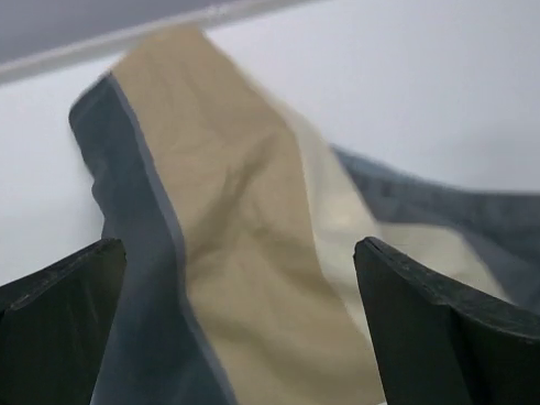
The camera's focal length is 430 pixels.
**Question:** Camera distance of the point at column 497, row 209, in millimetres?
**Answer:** 356 millimetres.

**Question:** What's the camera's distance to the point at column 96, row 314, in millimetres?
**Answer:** 128 millimetres.

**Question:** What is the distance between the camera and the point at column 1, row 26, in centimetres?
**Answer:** 43.3 centimetres.

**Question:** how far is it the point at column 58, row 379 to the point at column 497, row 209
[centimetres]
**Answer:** 34.9 centimetres.

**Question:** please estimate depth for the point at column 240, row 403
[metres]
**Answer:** 0.316 metres.

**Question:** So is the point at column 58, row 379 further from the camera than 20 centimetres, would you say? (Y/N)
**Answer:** N.

